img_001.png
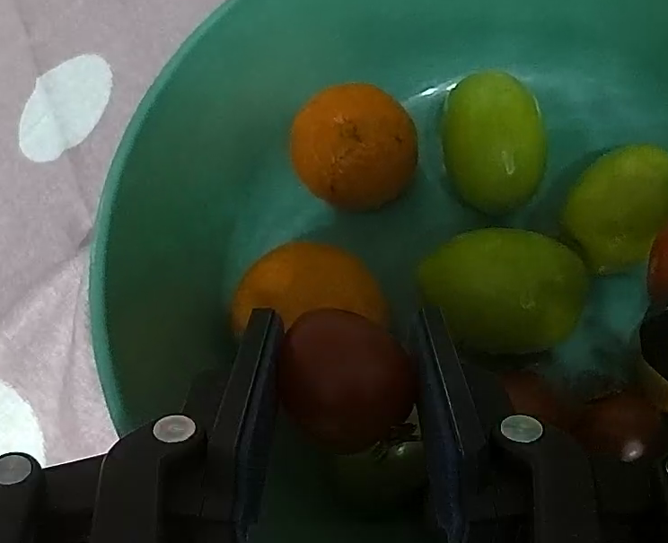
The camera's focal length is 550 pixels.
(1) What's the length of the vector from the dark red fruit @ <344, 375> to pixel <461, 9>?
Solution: approximately 13.8 centimeters
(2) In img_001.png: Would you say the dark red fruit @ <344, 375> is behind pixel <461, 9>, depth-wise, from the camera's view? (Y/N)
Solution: N
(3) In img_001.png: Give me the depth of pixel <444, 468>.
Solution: approximately 8.2 centimeters
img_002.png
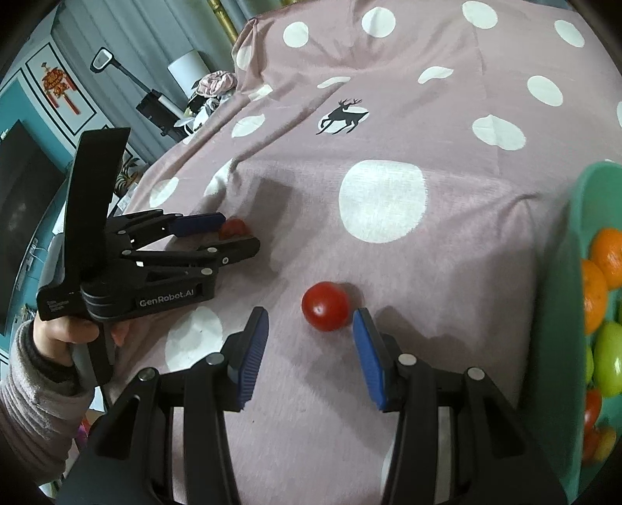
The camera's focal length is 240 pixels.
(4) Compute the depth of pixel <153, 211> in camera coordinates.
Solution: approximately 18.9 centimeters
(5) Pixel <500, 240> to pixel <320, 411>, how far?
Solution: approximately 14.8 centimeters
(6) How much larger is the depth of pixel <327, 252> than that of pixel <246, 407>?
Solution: approximately 4.7 centimeters
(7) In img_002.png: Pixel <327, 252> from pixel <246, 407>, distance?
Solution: approximately 12.7 centimeters
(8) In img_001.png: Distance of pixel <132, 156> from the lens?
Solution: approximately 14.1 centimeters
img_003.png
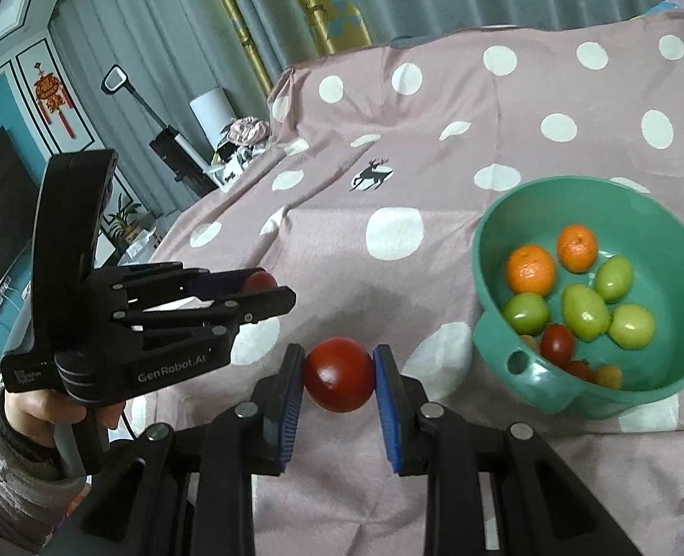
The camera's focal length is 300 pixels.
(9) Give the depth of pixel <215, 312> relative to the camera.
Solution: approximately 14.2 centimeters
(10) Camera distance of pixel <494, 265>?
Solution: approximately 21.6 centimeters
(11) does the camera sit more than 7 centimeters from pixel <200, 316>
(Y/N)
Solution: Y
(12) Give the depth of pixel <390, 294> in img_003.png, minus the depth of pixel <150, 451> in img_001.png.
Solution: 20.7 centimeters
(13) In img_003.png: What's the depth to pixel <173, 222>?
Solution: approximately 190.6 centimeters
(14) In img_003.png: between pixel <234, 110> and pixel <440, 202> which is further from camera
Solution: pixel <234, 110>
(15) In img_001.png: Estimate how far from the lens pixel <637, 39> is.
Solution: approximately 15.7 centimeters
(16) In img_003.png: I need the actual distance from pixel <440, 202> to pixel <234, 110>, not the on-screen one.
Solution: approximately 124.7 centimeters
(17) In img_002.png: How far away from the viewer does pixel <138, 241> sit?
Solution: approximately 15.8 centimeters
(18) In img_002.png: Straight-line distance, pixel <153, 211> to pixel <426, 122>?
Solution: approximately 30.3 centimeters
